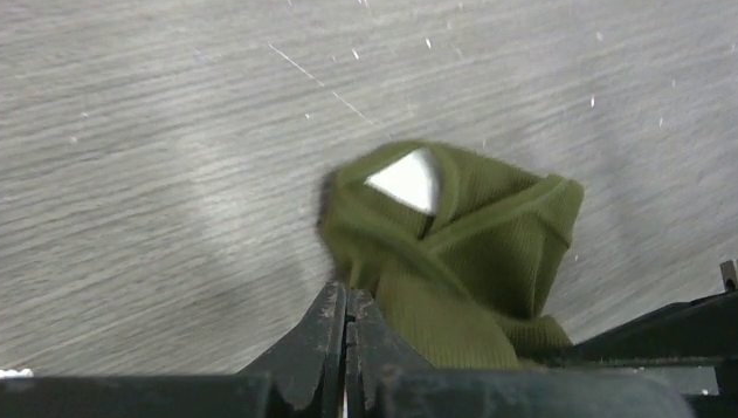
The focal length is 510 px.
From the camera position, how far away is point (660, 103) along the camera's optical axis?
0.276 metres

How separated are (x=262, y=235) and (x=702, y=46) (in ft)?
0.879

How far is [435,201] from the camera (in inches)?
8.39

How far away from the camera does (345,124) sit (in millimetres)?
202

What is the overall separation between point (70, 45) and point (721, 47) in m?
0.329

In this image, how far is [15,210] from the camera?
0.155 meters

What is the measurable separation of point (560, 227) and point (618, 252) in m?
0.054

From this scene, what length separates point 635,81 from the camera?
26.9cm

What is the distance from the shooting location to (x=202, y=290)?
6.97 inches

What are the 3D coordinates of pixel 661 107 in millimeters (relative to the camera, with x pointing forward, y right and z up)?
(276, 155, 54)

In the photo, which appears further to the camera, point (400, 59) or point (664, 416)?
point (400, 59)

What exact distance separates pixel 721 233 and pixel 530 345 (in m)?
0.176

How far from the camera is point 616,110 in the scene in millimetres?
263

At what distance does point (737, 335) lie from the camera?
0.141 metres

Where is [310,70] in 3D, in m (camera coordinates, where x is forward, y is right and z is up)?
(0.197, -0.023, 0.053)

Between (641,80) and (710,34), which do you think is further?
(710,34)

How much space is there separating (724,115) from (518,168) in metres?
0.152

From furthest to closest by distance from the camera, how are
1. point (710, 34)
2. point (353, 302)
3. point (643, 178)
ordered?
point (710, 34) > point (643, 178) > point (353, 302)

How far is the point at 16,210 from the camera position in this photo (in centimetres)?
15.5

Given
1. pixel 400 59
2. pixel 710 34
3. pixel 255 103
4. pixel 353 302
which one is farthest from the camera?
pixel 710 34

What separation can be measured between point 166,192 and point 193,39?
5.5 centimetres

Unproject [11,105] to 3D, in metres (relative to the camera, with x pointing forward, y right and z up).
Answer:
(0.156, -0.113, 0.033)

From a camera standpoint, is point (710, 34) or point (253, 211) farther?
point (710, 34)
